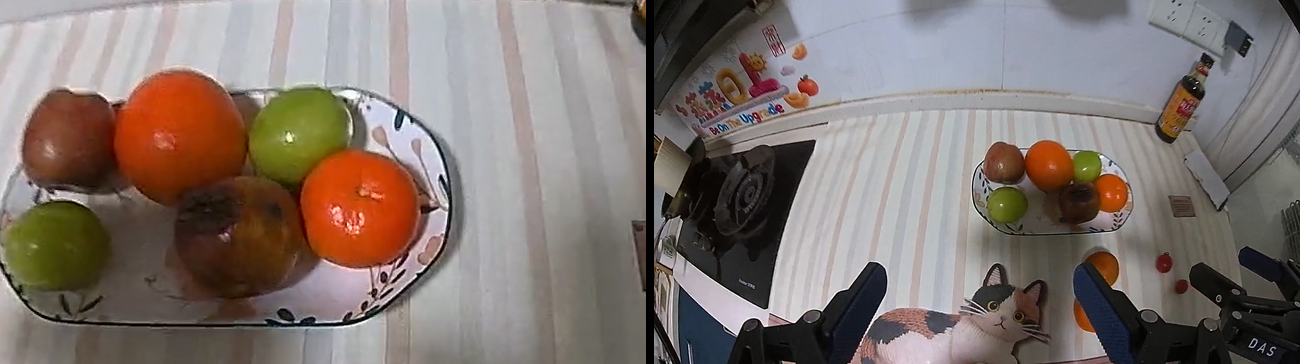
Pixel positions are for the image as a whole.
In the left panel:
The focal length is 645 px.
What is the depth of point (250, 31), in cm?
45.4
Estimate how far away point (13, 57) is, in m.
0.477
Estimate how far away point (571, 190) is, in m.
0.371
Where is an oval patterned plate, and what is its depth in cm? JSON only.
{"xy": [407, 278], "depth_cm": 32.6}
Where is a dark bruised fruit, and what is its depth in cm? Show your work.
Pixel: (238, 237)
Opposite edges: (176, 255), (301, 222)
Size in pixels = sqrt((301 - 176)^2 + (255 - 222)^2) = 129 px
True size: about 6.4 cm
Depth = focal length * true size / size in pixels = 645 * 6.4 / 129 = 32.0 cm
